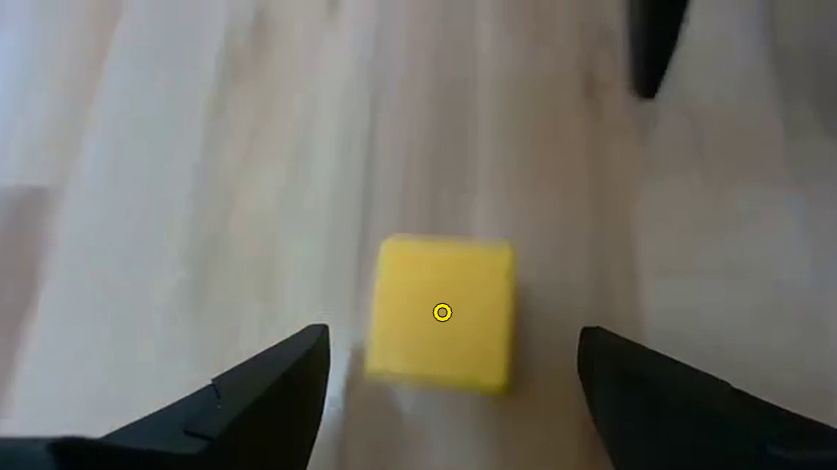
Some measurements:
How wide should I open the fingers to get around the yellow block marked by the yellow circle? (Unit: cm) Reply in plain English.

Around 3.0 centimeters, I'd say.

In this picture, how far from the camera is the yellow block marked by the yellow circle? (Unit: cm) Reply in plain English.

Roughly 9.8 centimeters.

